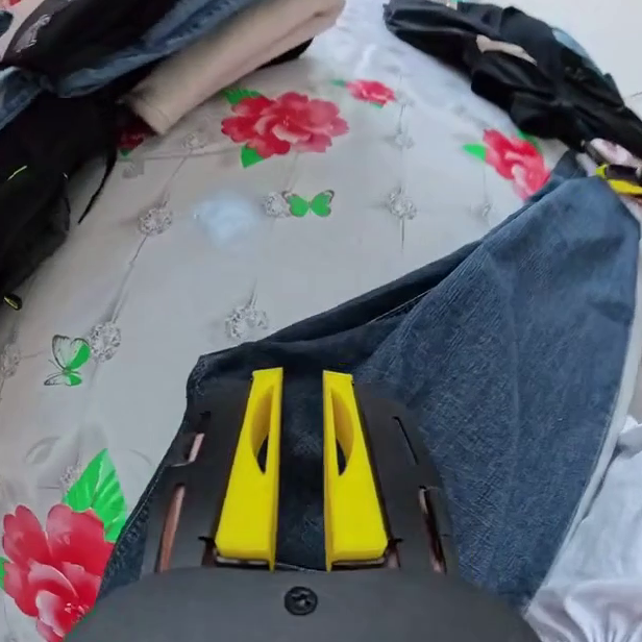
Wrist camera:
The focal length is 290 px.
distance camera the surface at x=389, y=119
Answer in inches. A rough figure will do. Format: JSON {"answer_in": 15}
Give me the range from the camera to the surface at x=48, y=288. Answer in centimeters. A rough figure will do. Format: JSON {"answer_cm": 23}
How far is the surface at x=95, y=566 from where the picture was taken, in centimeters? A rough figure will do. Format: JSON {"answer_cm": 15}
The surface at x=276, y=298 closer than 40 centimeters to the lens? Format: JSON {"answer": true}
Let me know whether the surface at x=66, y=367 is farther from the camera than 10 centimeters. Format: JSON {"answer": true}
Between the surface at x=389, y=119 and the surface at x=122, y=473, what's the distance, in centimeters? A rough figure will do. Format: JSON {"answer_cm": 54}
